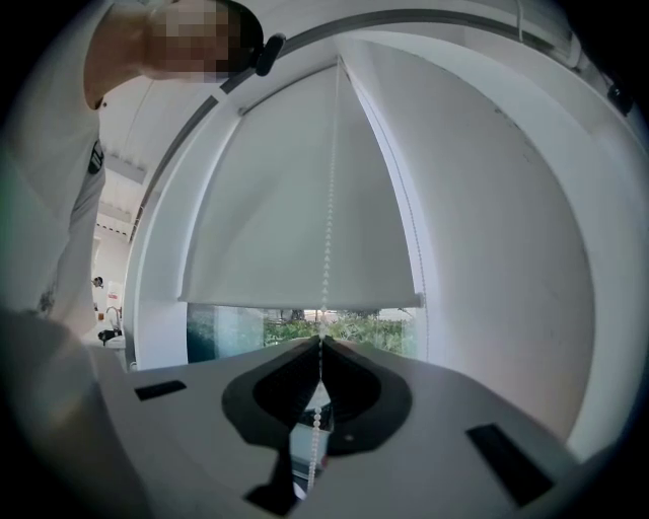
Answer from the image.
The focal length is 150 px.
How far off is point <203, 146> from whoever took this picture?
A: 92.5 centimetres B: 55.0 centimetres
B
